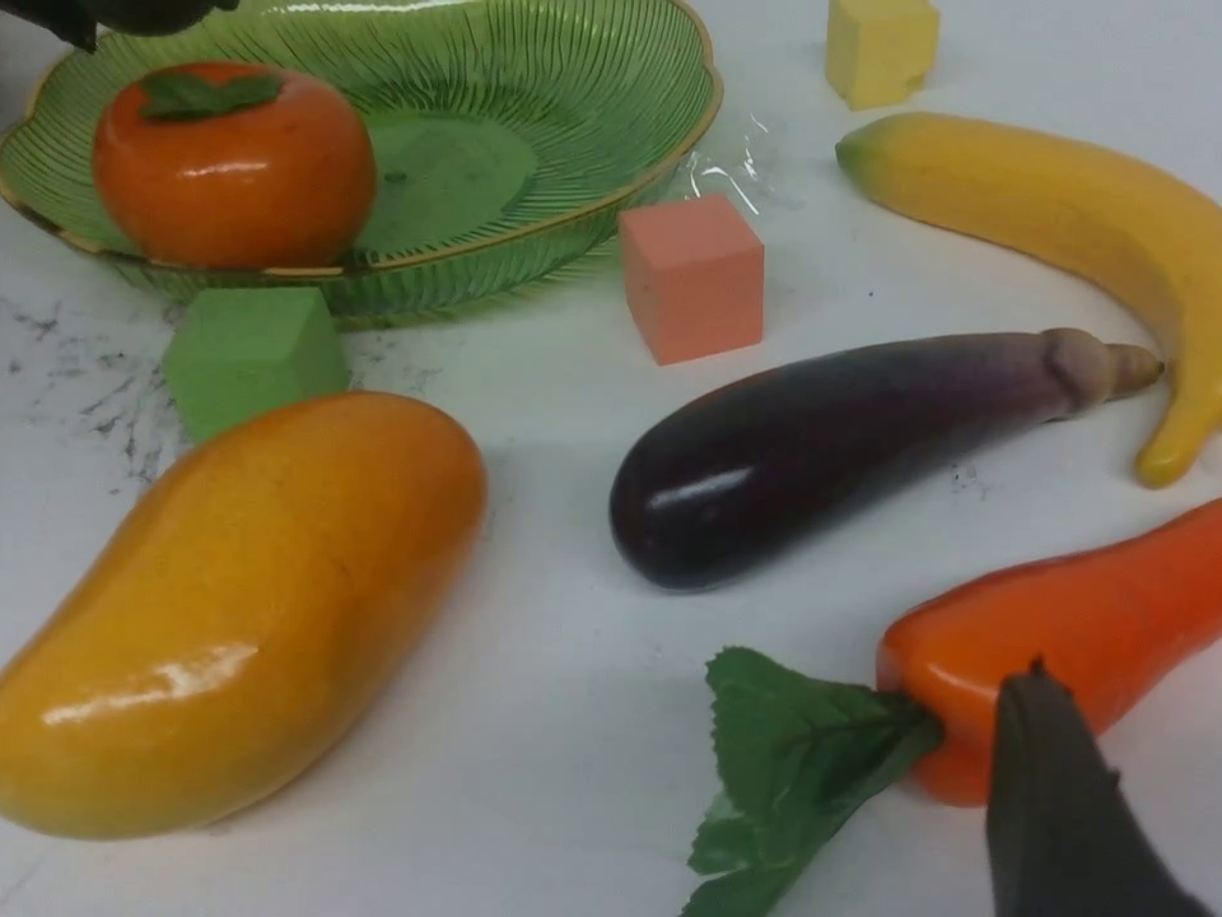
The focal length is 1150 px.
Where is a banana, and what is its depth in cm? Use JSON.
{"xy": [1038, 192], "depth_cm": 36.9}
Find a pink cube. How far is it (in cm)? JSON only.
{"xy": [693, 250], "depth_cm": 33.4}
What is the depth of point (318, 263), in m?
0.367
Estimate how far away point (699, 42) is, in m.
0.425
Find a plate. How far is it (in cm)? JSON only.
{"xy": [535, 103], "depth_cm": 47.7}
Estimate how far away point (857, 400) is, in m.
0.279
